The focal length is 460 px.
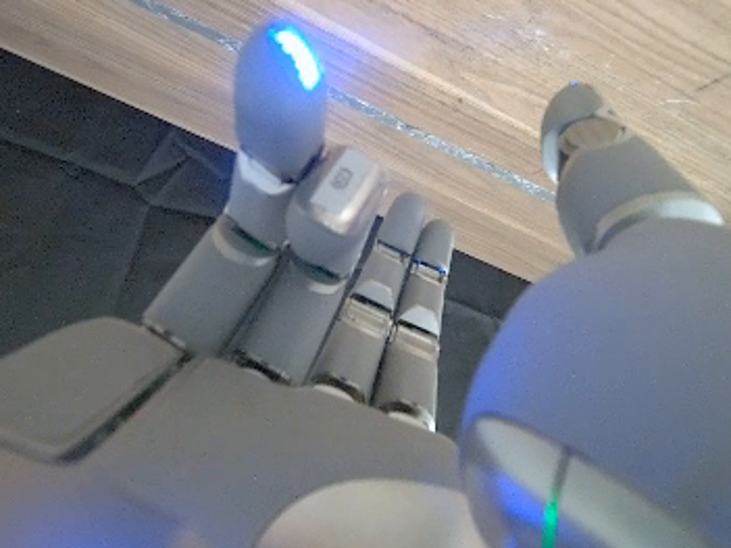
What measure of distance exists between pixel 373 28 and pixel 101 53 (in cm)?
32.5

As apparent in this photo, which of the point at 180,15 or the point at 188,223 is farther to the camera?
the point at 188,223

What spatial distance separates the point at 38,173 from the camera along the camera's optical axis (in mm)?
587

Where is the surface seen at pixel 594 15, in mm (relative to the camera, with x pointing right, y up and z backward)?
(115, 120, -233)

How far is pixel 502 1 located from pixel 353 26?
3.98 inches

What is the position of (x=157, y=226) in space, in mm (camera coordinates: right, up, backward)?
(-277, 59, -613)

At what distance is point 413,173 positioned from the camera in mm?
485

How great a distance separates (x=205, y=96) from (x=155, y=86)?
66 millimetres

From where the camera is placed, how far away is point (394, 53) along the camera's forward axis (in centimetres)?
31.2

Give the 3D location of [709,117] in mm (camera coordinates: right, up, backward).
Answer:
(201, 85, -271)

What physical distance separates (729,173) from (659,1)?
0.16 meters

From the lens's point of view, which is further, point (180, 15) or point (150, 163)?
point (150, 163)

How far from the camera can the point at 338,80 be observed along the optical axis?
36.6 cm

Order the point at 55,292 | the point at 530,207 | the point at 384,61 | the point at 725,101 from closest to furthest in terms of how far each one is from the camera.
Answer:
1. the point at 725,101
2. the point at 384,61
3. the point at 530,207
4. the point at 55,292

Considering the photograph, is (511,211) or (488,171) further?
(511,211)

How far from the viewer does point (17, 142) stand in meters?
0.58

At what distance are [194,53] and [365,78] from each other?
0.531ft

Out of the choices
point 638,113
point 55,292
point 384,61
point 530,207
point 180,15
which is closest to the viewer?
point 638,113

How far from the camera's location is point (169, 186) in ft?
2.03

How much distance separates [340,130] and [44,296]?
1.417 ft

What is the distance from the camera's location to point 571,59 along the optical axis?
264 millimetres

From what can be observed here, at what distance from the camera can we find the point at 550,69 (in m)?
0.28

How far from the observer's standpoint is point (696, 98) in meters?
0.26
